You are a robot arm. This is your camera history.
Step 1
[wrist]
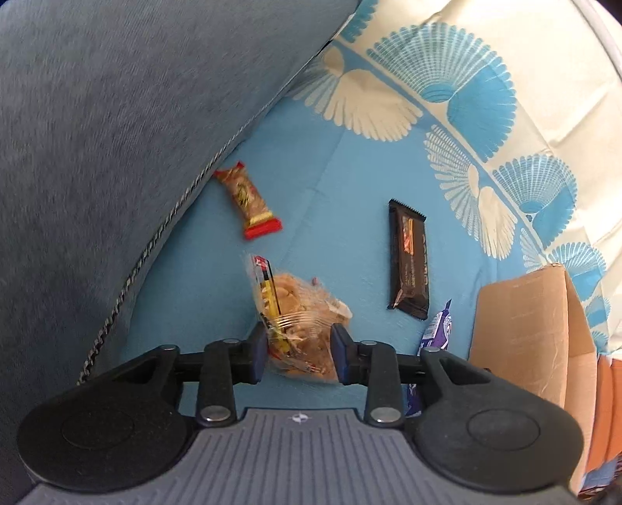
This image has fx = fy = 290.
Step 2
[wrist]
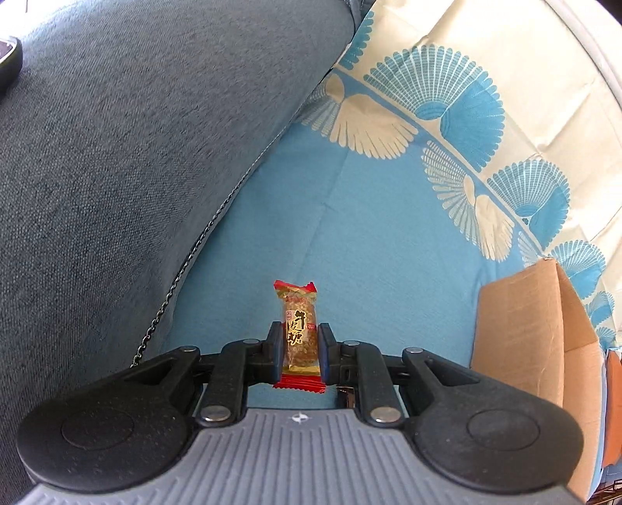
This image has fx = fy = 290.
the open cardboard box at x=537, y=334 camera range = 23.2 cm
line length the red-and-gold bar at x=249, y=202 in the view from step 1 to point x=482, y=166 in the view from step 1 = 43.0 cm
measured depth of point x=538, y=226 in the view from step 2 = 48.5 cm
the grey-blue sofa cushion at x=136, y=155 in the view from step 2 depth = 8.4 cm
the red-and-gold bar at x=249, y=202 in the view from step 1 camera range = 22.2 cm
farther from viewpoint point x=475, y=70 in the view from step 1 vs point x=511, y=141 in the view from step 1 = Point x=511, y=141 in the view from step 1
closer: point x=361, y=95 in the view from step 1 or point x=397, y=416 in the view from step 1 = Point x=397, y=416 in the view from step 1
